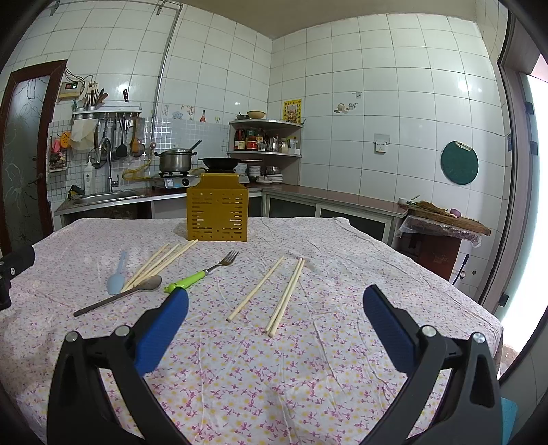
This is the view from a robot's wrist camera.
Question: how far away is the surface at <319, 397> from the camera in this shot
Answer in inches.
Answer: 5.5 inches

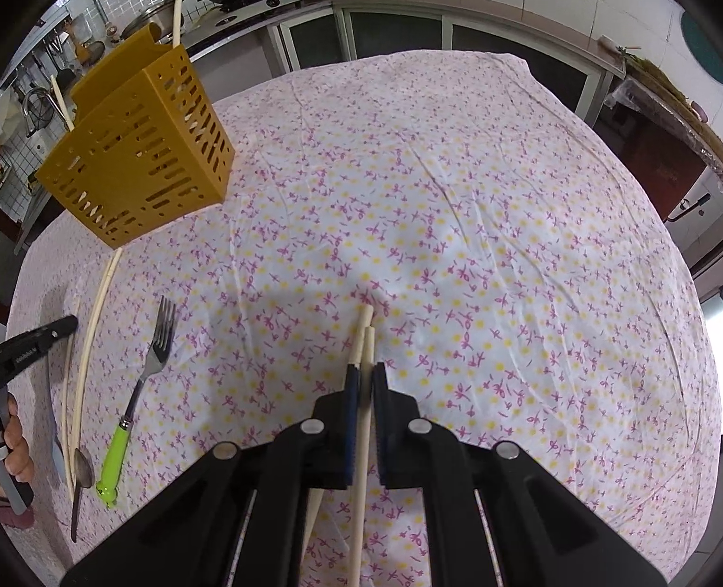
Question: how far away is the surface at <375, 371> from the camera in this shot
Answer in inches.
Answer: 4.4 inches

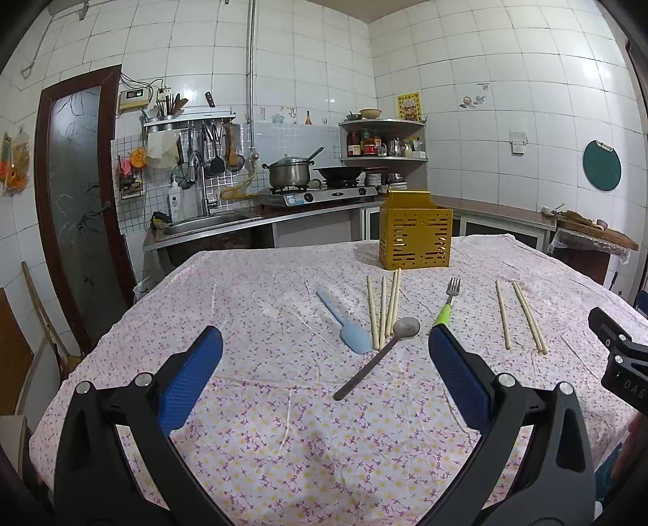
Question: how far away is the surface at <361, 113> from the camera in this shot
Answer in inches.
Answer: 71.1 inches

